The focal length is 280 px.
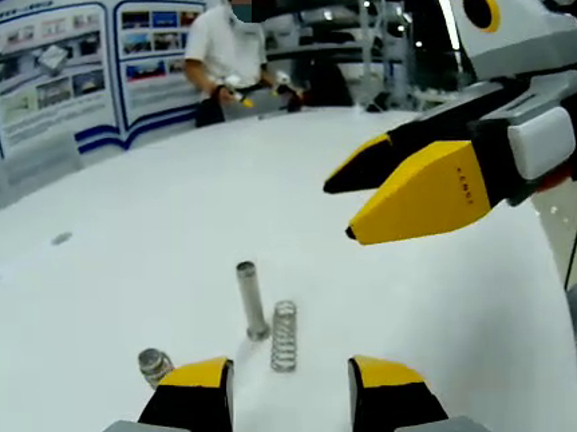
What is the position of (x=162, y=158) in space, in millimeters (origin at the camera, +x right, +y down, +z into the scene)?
(-349, -163, 726)

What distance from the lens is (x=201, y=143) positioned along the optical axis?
2.771 feet

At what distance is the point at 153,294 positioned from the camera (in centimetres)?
22.6

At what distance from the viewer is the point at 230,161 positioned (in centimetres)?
60.6

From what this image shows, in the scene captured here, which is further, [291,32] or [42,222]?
[291,32]

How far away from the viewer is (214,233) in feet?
1.051

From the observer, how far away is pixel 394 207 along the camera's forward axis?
0.086 m

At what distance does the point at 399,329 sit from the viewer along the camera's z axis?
0.176 metres

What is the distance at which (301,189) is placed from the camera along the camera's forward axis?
1.384ft

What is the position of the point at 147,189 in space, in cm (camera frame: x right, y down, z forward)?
(-26.6, -5.3, 49.1)

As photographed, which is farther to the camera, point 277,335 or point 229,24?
point 229,24

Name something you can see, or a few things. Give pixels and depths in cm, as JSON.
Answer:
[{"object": "bare pin", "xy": [253, 298], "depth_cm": 16.7}, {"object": "person", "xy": [230, 46], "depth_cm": 125.5}]

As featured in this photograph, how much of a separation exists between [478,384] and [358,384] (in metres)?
0.114

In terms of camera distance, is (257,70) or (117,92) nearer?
(257,70)

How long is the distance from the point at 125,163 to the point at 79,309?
0.663 meters

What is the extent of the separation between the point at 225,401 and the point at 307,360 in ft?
0.321

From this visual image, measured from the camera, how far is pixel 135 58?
178.2 centimetres

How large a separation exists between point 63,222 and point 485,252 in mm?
623
